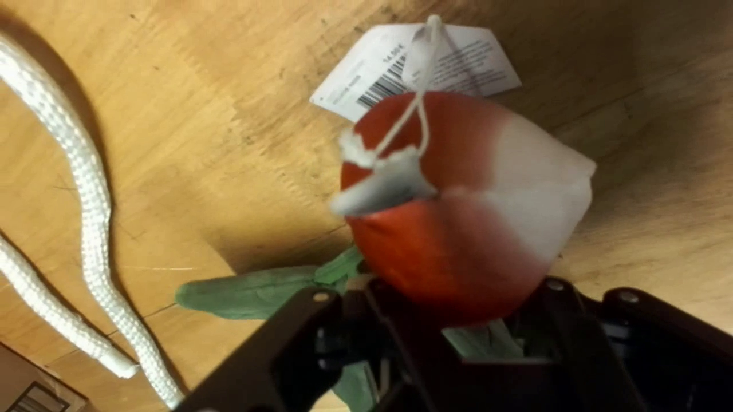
From the camera, how far is the point at (x=162, y=260)? Reply in plain English.
Maybe 250 millimetres.
Judge whether the point at (x=4, y=72) lies more than 90 millimetres away from the camera. (Y/N)
Y
Now find how far the point at (x=343, y=306) is from the point at (x=80, y=193). Reply in plain English.
Approximately 170 millimetres.
Guess how far the point at (x=343, y=306) is from the lens. Reply in plain English.
It's 124 millimetres away.
Which is the more faraway one, the point at (x=701, y=212) or the point at (x=168, y=243)? Reply in plain English.
I'd go with the point at (x=168, y=243).
